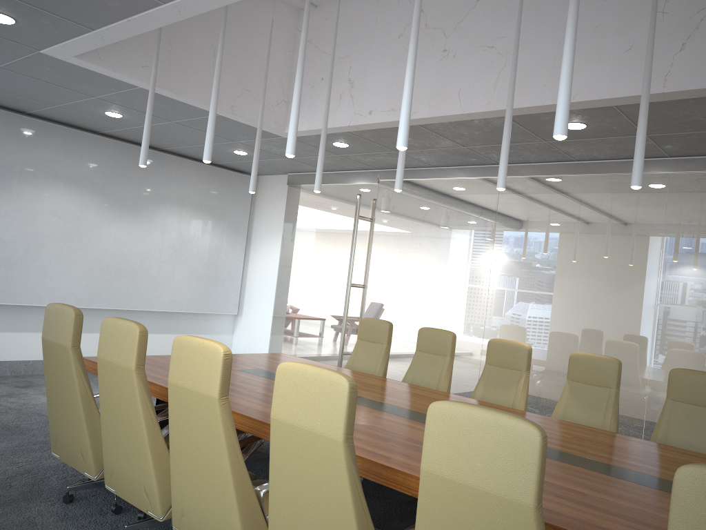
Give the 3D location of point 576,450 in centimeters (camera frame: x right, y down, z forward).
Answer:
(139, 116, 382)

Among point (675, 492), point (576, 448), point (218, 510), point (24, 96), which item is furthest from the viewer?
point (24, 96)

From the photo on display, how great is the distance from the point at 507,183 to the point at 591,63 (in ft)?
9.34

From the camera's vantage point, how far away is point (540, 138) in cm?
642

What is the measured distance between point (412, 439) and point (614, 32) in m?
3.68

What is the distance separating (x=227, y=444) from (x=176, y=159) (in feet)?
24.7

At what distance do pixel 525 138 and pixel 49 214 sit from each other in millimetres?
6256

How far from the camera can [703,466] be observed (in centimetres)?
164

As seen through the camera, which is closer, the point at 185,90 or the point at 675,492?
the point at 675,492

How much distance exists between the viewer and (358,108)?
22.0ft

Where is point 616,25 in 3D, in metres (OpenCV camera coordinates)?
(2.14, -1.94, 4.96)

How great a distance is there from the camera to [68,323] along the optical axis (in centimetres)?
402

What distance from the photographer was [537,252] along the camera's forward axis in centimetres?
749

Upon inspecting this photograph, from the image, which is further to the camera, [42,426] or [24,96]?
[24,96]

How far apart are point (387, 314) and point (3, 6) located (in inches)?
234

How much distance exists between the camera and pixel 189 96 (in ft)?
21.0

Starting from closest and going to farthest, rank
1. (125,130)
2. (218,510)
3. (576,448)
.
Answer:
1. (218,510)
2. (576,448)
3. (125,130)

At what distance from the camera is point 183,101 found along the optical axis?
6554mm

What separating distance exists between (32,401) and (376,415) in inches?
190

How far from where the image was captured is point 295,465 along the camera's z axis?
8.67 ft

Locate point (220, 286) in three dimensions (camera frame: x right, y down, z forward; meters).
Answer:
(-2.28, 0.36, 10.56)

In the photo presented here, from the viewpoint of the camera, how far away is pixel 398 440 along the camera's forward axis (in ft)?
11.7

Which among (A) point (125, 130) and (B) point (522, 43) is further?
(A) point (125, 130)
